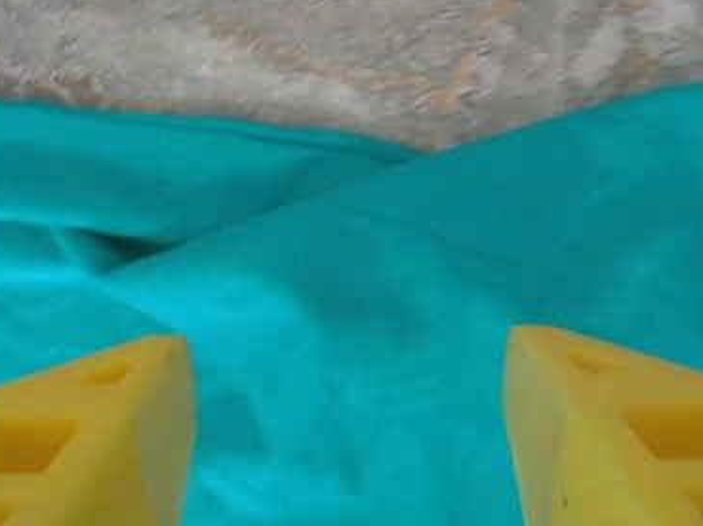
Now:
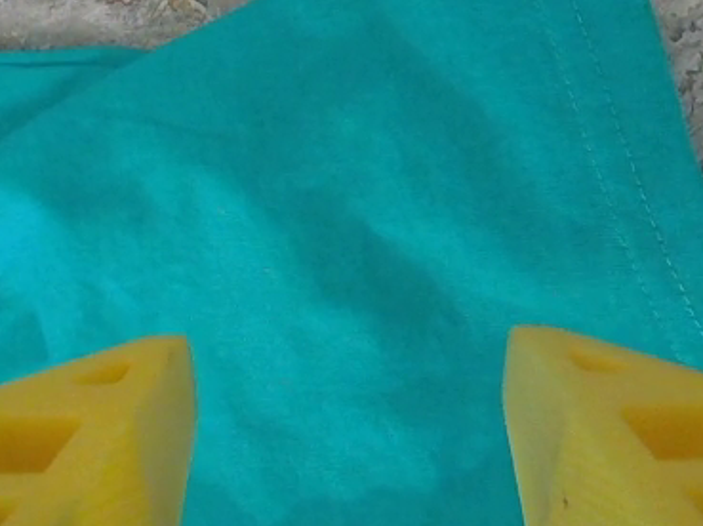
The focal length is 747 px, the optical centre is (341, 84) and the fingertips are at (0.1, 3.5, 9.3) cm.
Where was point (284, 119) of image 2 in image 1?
[573, 252]
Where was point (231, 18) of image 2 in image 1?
[519, 135]
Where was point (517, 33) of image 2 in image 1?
out of view
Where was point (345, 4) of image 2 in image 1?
[649, 143]
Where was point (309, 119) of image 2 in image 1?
[600, 255]
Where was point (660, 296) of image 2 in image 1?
out of view
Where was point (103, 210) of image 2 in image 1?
[360, 315]
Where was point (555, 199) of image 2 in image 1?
out of view
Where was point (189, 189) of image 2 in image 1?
[461, 309]
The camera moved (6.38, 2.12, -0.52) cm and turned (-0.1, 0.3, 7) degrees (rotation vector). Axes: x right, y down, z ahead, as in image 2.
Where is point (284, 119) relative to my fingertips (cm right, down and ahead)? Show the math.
Match in image 1: (573, 252)
Lens distortion: small
With the camera's turn undone = (573, 252) rotated by (0.1, -0.3, -7) degrees = (587, 221)
Disparity in x = 587 - 284 = 303 px
Pixels from centre = 587 - 341 = 246 px
Depth = (focal length * move right - pixels from centre * move ahead) / disparity = (747 * 6.38 - 246 * (-0.52)) / 303 = (4765.86 - (-127.92)) / 303 = 4893.78 / 303 = 16.2 cm
Right of the camera = (x - centre x) * depth / focal length = (284 - 341) * 16.2 / 747 = -1.2 cm
Down from the camera = (y - centre y) * depth / focal length = (119 - 84) * 16.2 / 747 = 0.8 cm
From the fingertips = (right, down, depth) - fingertips = (-1.2, 0.8, 16.2) - (0.1, 3.5, 9.3) = (-1.3, -2.7, 6.9) cm
Would the fingertips close on that exact spot? no
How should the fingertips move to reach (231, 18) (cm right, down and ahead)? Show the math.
Match in image 1: (519, 135)
Lens distortion: small
With the camera's turn undone = (519, 135) rotated by (0.1, -0.3, -7) degrees = (520, 112)
Disparity in x = 520 - 231 = 289 px
Pixels from centre = 520 - 341 = 179 px
Depth = (focal length * move right - pixels from centre * move ahead) / disparity = (747 * 6.38 - 179 * (-0.52)) / 289 = (4765.86 - (-93.08)) / 289 = 4858.94 / 289 = 16.8 cm
Right of the camera = (x - centre x) * depth / focal length = (231 - 341) * 16.8 / 747 = -2.5 cm
Down from the camera = (y - centre y) * depth / focal length = (18 - 84) * 16.8 / 747 = -1.5 cm
From the fingertips = (right, down, depth) - fingertips = (-2.5, -1.5, 16.8) - (0.1, 3.5, 9.3) = (-2.6, -5.0, 7.5) cm
Would the fingertips close on that exact spot? no
